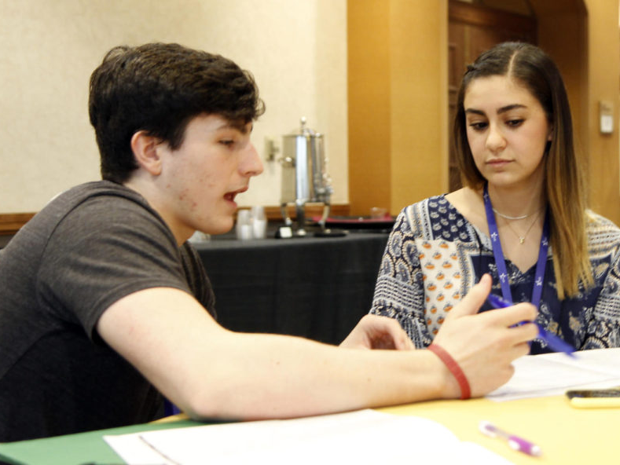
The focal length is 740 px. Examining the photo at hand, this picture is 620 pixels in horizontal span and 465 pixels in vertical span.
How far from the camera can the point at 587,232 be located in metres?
1.76

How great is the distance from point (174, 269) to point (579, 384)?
600 millimetres

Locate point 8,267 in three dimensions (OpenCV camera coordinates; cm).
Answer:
(-43, 5, 106)

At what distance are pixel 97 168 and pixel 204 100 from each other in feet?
8.36

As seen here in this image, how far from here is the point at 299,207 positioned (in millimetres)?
3523

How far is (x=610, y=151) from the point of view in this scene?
6620 mm

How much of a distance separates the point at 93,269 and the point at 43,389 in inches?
8.9

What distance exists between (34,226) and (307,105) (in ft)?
11.6

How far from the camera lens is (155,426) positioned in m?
0.88

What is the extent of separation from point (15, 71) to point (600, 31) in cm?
518

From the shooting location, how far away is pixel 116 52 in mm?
1227

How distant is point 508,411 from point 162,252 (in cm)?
50

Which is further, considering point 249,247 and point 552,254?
point 249,247

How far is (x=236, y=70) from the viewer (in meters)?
1.21

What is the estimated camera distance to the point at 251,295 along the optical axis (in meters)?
2.91

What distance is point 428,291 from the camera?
1.79 metres

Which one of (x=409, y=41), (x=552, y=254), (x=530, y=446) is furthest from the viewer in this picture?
(x=409, y=41)

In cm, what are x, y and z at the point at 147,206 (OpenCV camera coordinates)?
(-23, -4, 107)

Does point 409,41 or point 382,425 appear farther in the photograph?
point 409,41

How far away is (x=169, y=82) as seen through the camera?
1.14 meters

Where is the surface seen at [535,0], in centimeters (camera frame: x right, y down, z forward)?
(198, -204, 643)

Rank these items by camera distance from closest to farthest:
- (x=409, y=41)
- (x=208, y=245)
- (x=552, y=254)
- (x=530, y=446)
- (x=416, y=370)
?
(x=530, y=446), (x=416, y=370), (x=552, y=254), (x=208, y=245), (x=409, y=41)

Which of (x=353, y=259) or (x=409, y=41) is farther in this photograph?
(x=409, y=41)
